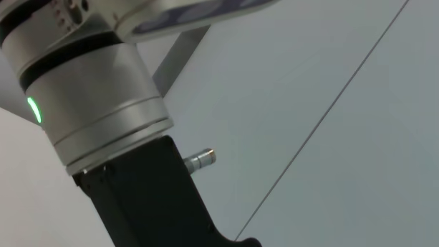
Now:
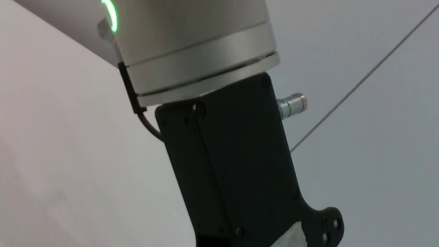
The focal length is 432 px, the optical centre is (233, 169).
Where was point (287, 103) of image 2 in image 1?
[197, 158]
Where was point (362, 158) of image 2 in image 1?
[322, 206]
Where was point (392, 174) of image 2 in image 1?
[350, 216]
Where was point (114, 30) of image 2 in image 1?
[39, 121]
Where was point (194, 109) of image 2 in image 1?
[104, 169]
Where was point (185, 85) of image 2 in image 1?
[94, 152]
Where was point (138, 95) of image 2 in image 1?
[66, 167]
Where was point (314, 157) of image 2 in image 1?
[281, 212]
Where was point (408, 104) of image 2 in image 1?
[353, 151]
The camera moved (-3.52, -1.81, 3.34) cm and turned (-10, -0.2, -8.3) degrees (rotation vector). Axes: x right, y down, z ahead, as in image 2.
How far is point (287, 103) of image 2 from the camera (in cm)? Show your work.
Match in image 1: (197, 158)
Lens distortion: small
With the camera's turn undone = (197, 158) rotated by (10, 0.2, 8.3) degrees = (205, 77)
Shift in x = 205 − 287 = -82 px
Pixels from centre = 205 − 233 = -28 px
Depth = (focal length × move right − pixels from centre × move ahead) ÷ shift = (432 × (-3.52) − (-28) × 3.34) ÷ (-82) = (-1520.64 − (-93.52)) ÷ (-82) = -1427.12 ÷ (-82) = 17.4 cm
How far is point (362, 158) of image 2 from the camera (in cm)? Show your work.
Match in image 1: (322, 206)
Lens distortion: small
With the camera's turn undone = (322, 206) rotated by (10, 0.2, 8.3) degrees = (323, 143)
Shift in x = 323 − 362 = -39 px
Pixels from centre = 323 − 233 = 90 px
Depth = (focal length × move right − pixels from centre × move ahead) ÷ shift = (432 × (-3.52) − 90 × 3.34) ÷ (-39) = (-1520.64 − 300.6) ÷ (-39) = -1821.24 ÷ (-39) = 46.7 cm
